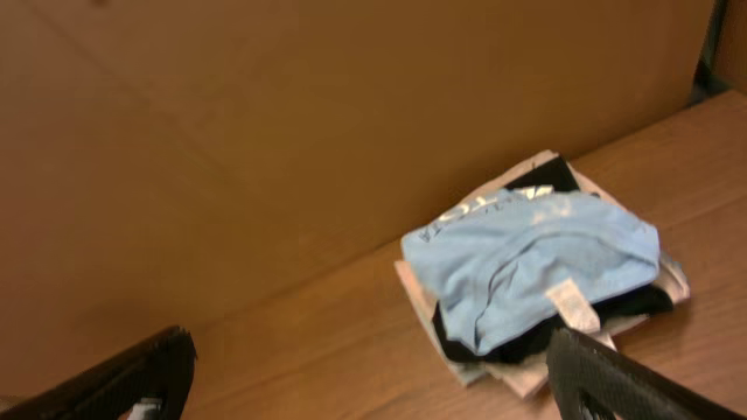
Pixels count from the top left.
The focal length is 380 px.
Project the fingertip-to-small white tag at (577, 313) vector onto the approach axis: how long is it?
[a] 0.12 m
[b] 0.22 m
b

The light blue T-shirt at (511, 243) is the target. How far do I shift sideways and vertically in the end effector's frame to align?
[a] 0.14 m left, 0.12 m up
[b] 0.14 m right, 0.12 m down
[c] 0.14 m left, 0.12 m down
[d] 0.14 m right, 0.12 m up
b

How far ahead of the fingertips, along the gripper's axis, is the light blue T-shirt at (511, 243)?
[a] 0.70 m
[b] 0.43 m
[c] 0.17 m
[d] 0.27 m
d

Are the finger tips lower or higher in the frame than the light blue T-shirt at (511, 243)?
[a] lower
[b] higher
a

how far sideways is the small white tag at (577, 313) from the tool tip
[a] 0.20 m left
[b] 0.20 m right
b

